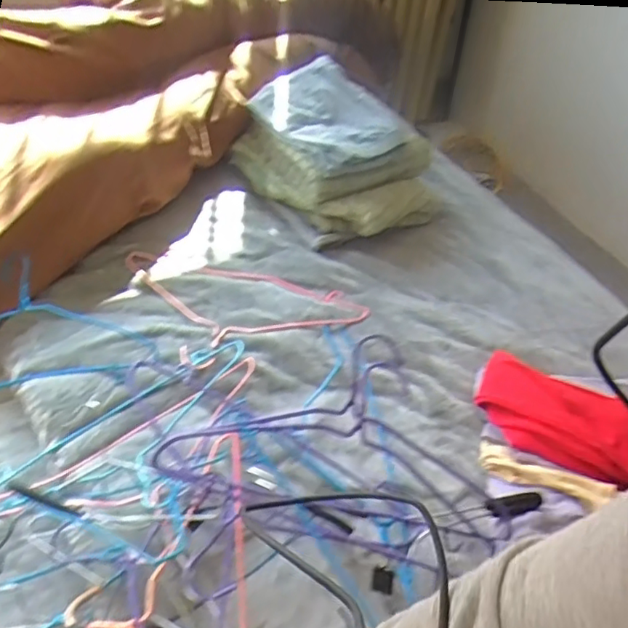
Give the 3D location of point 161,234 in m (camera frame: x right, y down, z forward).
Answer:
(-0.280, -0.146, 1.049)

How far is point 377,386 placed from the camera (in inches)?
34.78

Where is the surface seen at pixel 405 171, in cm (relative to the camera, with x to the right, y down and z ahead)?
(18.1, -28.2, 113.1)

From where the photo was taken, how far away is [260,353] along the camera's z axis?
0.91m

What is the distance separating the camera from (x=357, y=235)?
1.06 metres

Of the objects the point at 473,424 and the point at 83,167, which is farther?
the point at 83,167

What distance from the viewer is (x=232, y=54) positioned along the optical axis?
3.729 ft

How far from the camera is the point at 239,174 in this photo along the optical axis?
1.15 metres

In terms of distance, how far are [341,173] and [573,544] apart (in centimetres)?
85.7

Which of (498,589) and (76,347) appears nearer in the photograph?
(498,589)

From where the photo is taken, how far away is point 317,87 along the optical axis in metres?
1.11

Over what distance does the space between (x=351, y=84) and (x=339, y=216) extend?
0.29 m

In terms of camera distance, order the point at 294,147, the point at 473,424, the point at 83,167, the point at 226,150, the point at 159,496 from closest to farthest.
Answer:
the point at 159,496 < the point at 473,424 < the point at 83,167 < the point at 294,147 < the point at 226,150

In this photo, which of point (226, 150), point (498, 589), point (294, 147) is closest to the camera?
point (498, 589)

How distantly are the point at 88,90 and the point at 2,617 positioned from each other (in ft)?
3.08

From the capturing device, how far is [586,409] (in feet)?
2.62

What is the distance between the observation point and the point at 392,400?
2.884ft

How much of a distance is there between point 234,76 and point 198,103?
0.11m

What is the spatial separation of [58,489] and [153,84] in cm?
79.6

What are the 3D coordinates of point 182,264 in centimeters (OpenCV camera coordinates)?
(-23.8, -9.0, 102.8)

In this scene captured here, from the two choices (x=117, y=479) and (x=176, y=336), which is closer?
(x=117, y=479)

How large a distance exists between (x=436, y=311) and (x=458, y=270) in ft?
0.40

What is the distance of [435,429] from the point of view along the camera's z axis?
0.84 meters
